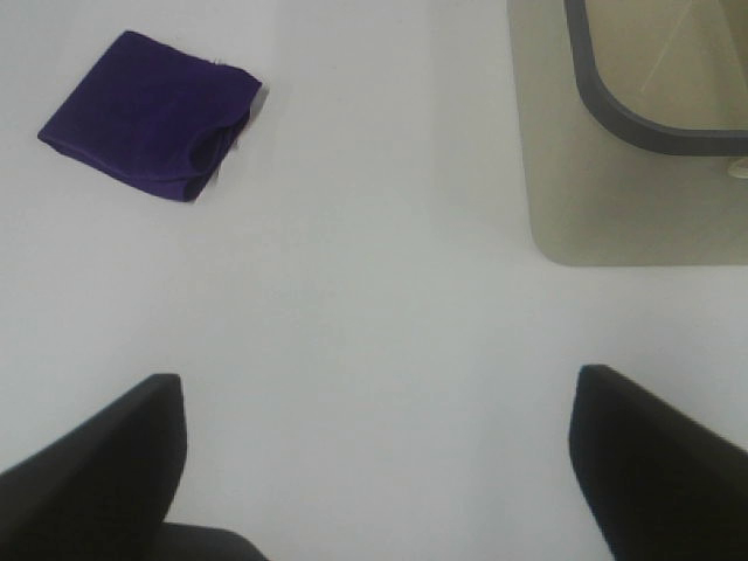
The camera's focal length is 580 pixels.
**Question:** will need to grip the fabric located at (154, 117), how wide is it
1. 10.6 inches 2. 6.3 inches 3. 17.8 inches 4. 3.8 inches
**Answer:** 2. 6.3 inches

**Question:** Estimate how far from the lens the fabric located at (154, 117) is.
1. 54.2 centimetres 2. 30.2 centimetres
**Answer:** 1. 54.2 centimetres

